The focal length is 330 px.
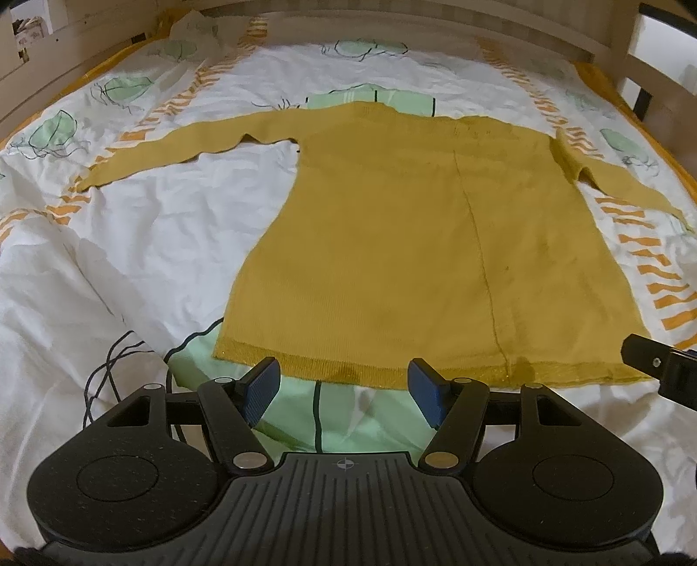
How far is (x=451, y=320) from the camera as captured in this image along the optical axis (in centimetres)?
23.1

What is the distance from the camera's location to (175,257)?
0.274 meters

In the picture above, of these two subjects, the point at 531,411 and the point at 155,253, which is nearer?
the point at 531,411

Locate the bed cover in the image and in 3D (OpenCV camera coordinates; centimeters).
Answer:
[109,270], at (-23.1, -2.1, 25.8)

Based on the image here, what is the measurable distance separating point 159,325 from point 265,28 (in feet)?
3.678

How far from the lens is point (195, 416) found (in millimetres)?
86

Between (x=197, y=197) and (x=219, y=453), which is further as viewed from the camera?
(x=197, y=197)

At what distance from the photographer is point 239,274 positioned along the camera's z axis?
25.1 cm

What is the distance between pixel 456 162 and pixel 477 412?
0.356 m

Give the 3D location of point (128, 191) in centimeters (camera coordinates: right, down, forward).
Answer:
(-28.0, -12.9, 34.0)

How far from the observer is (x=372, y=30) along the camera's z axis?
819 millimetres

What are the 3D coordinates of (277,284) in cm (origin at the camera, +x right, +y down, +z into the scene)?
(-5.2, -0.5, 24.9)

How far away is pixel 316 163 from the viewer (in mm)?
360

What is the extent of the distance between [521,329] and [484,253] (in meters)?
0.080

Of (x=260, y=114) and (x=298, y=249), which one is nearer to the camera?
(x=298, y=249)

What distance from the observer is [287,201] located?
1.035 feet

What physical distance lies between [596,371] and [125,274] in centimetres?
41.8

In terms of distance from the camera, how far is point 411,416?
19.1 centimetres
